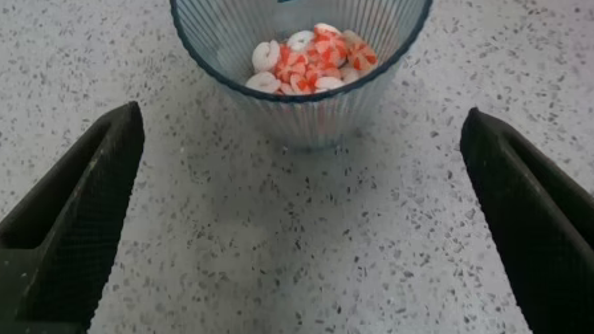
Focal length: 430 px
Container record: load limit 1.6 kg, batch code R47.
**In this picture, how far from the camera is the spot at (556, 28)? Answer in cm. Just the number.**
23.6

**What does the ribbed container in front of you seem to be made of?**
It seems to be made of clear plastic or glass.

**Taking the spot at (524, 300) as the closer one, how much farther is the spot at (158, 89)? Answer in cm. Just the number.**
14.6

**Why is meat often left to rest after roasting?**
To help it keep its juices

**Depth reading at the spot at (310, 58)? Answer in cm. Just the number.**
22.3

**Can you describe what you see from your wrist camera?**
A see-through, ribbed container sits on a pale speckled surface, holding a small pile of white pieces and orange-red and white pieces. Two dark gripper fingers reach in from the left and right edges. The surface between them is empty.

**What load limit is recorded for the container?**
The recorded load limit is 1.6 kg.

**How far is the spot at (230, 278) from me, looking through this camera? Answer in cm. Just the number.**
22.4

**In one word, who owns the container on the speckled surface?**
Unknown

